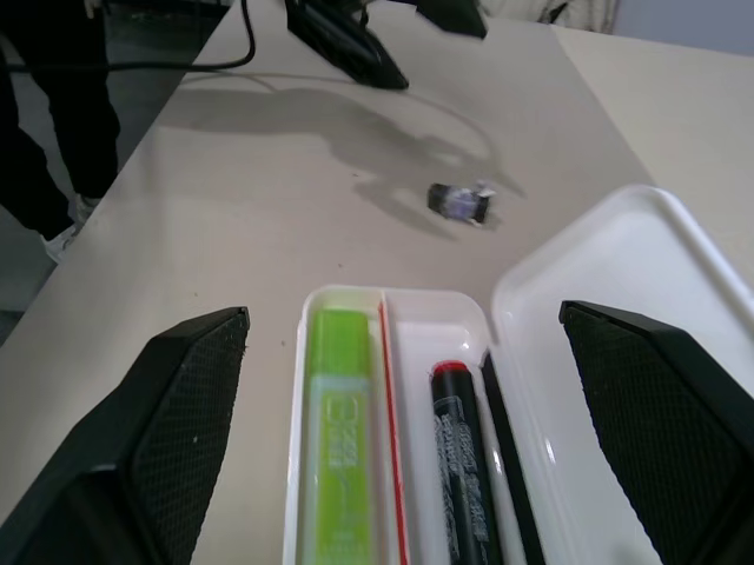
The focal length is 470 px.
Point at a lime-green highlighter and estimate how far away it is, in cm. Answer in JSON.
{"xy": [338, 497], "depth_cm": 16.0}
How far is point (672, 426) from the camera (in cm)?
6.7
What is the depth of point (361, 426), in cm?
17.9
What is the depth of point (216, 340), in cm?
8.4
